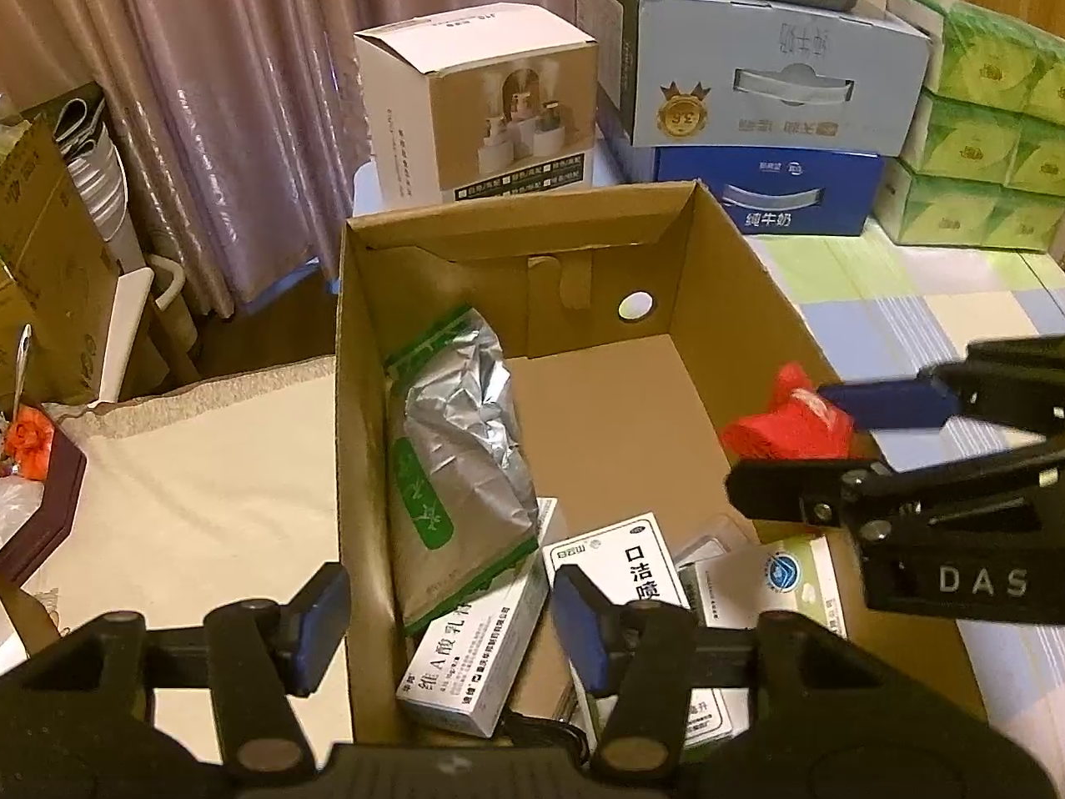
- Making a collage where they overlap and the real depth order is kept, which of the silver-green pouch or the red packet located at (785, 428) goes behind?
- The silver-green pouch.
- Splitting the image down the middle, would the right piece hold less or more of the checked cloth located at (960, 294) than the left piece?
- More.
- Which side of the silver-green pouch, right or left in the camera view, faces away from the red packet located at (785, 428)?
- Left.
- Picture this frame reflected across its horizontal center line. On which side of the silver-green pouch, left or right, does the red packet located at (785, 428) land?
- Right.
